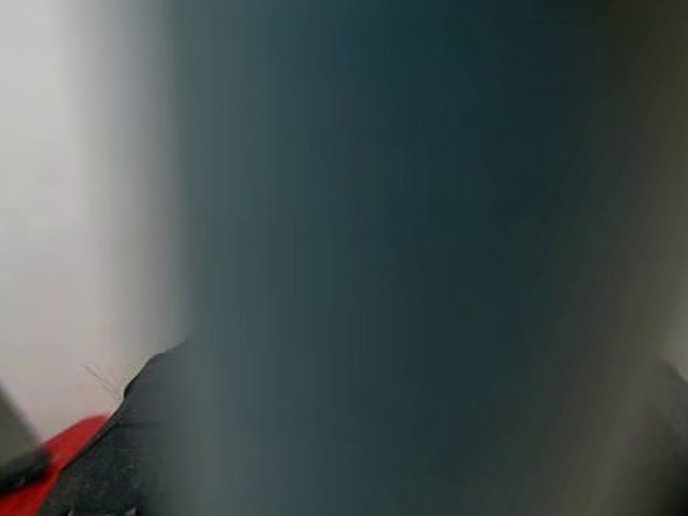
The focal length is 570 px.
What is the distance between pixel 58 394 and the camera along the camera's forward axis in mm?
857

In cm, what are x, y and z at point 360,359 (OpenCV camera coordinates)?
(0.2, 1.0, 5.4)

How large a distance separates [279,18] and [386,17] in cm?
2.6

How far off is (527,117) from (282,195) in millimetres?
28

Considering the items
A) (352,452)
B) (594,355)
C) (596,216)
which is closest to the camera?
(352,452)

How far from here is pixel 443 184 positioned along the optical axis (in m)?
0.056

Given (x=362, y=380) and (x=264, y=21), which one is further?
(x=264, y=21)

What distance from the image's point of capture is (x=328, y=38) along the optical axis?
0.203 ft

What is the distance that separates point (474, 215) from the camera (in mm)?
55

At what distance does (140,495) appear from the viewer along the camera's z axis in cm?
6.8

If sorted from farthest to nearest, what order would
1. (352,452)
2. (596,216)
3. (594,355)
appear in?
(596,216)
(594,355)
(352,452)

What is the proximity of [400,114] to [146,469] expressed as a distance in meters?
0.052

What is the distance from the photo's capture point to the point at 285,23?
7.6 cm

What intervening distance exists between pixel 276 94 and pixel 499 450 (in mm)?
51

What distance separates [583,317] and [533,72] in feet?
0.110

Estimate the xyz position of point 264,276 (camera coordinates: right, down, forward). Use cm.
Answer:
(-0.9, 0.2, 6.2)

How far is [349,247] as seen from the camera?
57mm

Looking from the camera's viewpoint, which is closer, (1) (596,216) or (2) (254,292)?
(2) (254,292)

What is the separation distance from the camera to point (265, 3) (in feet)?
0.285

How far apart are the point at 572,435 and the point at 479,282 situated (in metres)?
0.018

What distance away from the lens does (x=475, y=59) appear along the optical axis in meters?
0.057

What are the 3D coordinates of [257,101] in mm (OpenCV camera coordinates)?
(-13, -23, 84)
